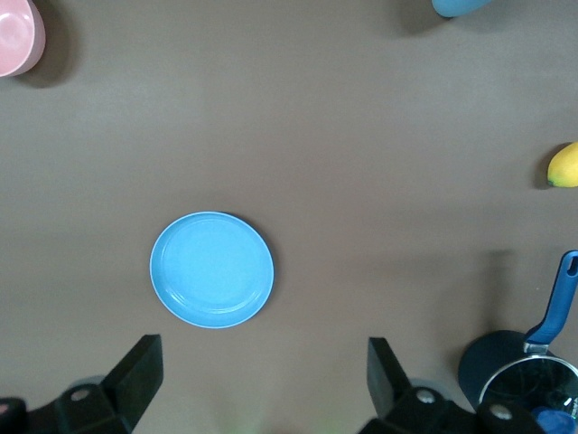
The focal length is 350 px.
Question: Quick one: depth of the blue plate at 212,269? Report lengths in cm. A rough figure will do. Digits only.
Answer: 58

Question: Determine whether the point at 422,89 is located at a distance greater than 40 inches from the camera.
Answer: No.

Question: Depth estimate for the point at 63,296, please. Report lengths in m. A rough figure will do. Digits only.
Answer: 0.59

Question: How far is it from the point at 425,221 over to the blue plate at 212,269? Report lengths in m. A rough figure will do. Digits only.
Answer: 0.36

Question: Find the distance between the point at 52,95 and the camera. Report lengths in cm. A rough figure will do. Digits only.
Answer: 52

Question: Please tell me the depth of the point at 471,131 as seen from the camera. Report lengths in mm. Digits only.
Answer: 529

